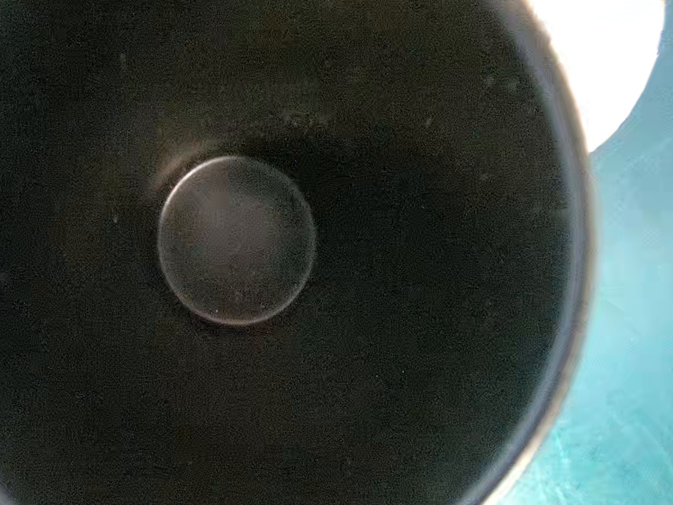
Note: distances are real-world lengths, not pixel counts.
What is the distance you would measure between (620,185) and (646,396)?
0.089 meters

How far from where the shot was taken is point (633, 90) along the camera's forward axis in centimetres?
17.5

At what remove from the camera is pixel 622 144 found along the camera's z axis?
0.182 metres

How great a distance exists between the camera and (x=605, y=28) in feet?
0.558

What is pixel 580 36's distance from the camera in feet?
0.553

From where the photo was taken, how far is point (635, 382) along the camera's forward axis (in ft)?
0.643

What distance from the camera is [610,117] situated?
0.572ft

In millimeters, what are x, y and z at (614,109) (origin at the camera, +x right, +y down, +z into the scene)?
(105, -52, 174)

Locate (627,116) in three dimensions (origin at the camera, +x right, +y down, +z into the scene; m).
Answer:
(0.111, -0.050, 0.176)

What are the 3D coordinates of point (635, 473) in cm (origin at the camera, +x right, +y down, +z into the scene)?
(13.1, 9.4, 20.1)

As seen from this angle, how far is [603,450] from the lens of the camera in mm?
197

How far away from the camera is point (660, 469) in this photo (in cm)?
20.4

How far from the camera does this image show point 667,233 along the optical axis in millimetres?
191
